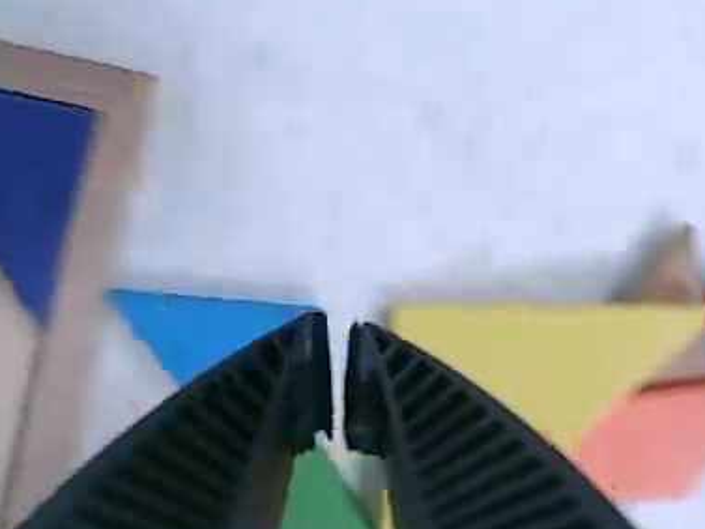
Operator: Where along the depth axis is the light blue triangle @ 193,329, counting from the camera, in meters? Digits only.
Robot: 0.194
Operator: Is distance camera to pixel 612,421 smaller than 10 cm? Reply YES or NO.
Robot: NO.
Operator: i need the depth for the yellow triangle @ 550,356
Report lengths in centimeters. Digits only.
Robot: 19.1
